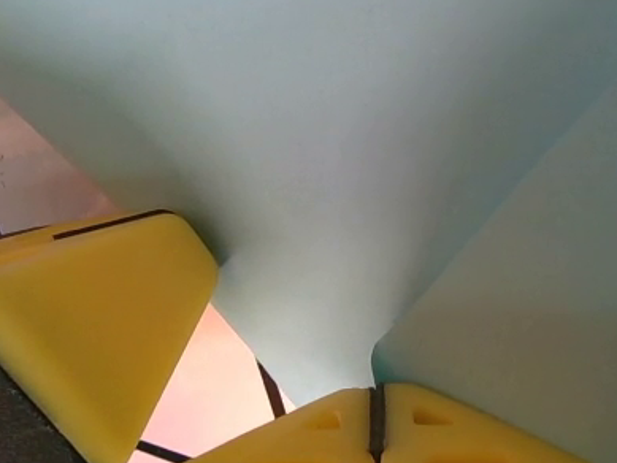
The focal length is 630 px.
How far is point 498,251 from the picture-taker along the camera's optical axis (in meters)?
0.079

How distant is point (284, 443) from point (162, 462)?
105mm

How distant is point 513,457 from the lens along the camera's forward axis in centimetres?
6.9

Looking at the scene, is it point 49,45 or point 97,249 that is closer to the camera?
point 97,249

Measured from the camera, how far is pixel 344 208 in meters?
0.095

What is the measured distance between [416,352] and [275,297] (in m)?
0.032

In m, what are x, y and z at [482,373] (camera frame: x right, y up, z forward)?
(0.023, -0.019, 0.083)

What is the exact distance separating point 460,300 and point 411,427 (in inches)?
0.71

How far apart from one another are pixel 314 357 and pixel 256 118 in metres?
0.043

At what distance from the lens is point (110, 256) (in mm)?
100

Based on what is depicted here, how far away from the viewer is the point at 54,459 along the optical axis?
0.295 feet

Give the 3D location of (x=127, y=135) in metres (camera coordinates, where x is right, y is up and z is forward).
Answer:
(-0.035, 0.019, 0.124)

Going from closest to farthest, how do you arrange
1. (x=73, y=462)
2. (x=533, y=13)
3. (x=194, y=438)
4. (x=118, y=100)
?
1. (x=533, y=13)
2. (x=73, y=462)
3. (x=118, y=100)
4. (x=194, y=438)

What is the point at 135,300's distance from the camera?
101 mm

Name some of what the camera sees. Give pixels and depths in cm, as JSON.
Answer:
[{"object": "sheet", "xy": [381, 75], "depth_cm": 8.2}]

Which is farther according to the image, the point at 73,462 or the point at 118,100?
the point at 118,100

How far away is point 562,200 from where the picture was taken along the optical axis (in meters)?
0.071

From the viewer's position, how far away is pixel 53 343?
9.0cm
